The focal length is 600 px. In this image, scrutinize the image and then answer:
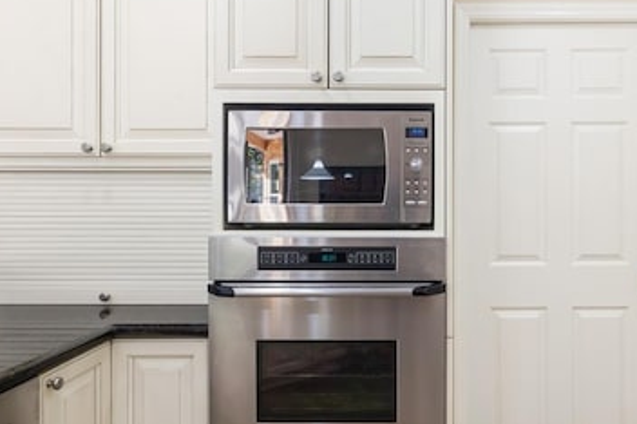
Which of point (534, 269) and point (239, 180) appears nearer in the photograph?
point (239, 180)

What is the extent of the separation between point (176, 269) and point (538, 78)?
170 centimetres

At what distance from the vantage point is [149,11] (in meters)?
2.21

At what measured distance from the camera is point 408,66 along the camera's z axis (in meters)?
1.82

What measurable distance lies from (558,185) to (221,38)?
5.00 feet

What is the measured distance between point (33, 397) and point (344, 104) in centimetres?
114

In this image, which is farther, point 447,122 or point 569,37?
point 569,37

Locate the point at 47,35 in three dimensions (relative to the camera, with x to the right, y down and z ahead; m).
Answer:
(-0.91, -0.61, 2.26)

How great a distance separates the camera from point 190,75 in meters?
2.19

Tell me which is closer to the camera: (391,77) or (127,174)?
(391,77)

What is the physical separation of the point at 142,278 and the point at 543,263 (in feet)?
5.41

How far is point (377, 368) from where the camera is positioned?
1.83 m

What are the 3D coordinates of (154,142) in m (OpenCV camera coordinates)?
(-0.56, -0.24, 2.22)

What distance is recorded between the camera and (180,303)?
2407mm

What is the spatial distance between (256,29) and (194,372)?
1079 mm

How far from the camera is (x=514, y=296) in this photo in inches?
100

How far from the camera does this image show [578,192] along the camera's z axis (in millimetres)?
2494

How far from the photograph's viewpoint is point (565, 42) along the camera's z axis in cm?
251

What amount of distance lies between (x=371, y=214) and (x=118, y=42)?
1101mm

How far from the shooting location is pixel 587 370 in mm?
2497

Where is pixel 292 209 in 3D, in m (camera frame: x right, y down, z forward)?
(-0.07, -0.01, 1.87)
